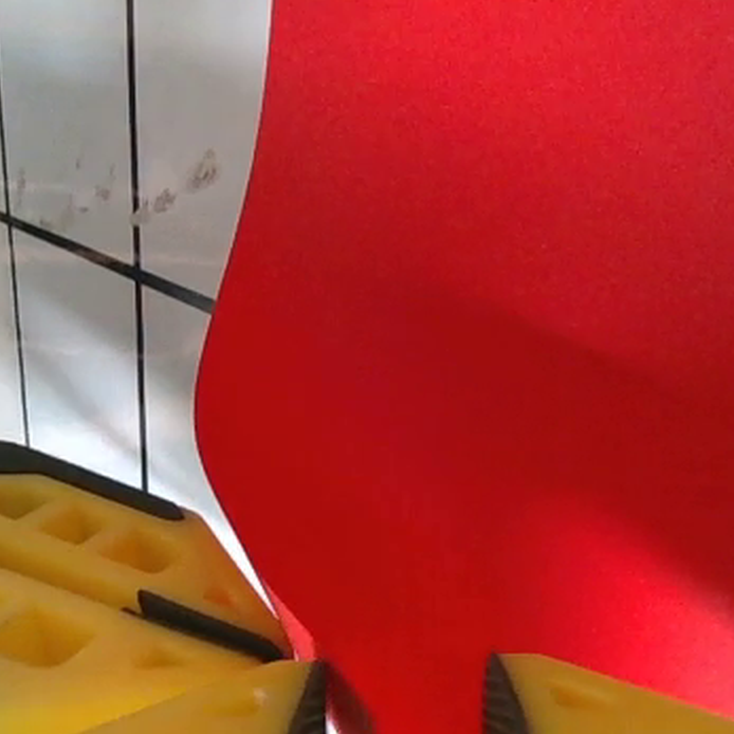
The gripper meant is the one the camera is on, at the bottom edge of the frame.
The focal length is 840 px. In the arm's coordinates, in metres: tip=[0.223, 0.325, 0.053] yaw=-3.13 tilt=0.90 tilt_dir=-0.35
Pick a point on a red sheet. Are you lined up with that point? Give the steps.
Red sheet: at (485, 415)
Spot straight below the gripper: (623, 595)
Error right in the picture ≈ -0.026 m
Error up in the picture ≈ 0.022 m
Picture right, in the arm's axes = (cos(yaw), sin(yaw)) = (cos(-3.13), sin(-3.13)) = (-1.000, -0.012)
Picture up, in the arm's axes = (-sin(yaw), cos(yaw)) = (0.012, -1.000)
Move = error right * picture right + error up * picture up = -0.026 * (-1.000, -0.012) + 0.022 * (0.012, -1.000) = (0.026, -0.022) m
Goal = tip + move = (0.223, 0.325) + (0.026, -0.022) = (0.249, 0.303) m
Distance to move = sqrt(0.026^2 + (-0.022)^2) = 0.034 m
Lined up (within 0.02 m)? 0.034 >= 0.02, so no
